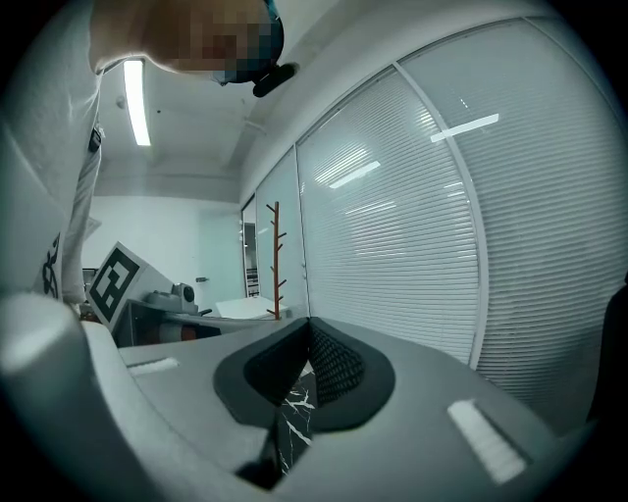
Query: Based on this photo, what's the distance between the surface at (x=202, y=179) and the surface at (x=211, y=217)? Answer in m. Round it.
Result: 0.91 m
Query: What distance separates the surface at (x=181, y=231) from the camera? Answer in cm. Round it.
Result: 236 cm
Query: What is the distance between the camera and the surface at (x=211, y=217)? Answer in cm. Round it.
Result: 277 cm
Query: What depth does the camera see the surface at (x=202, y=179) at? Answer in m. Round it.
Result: 2.67 m
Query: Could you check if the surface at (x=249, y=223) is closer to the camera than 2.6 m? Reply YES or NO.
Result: NO
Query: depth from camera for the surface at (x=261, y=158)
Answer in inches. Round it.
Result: 83 in
